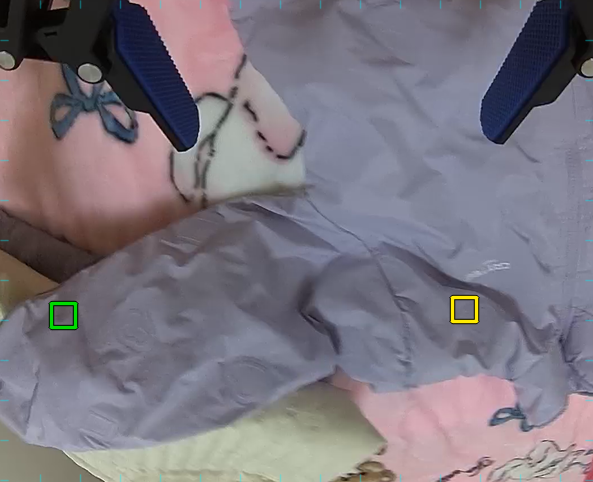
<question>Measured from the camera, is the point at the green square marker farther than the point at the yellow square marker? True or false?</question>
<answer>false</answer>
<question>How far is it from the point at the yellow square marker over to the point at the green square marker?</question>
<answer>36.4 cm</answer>
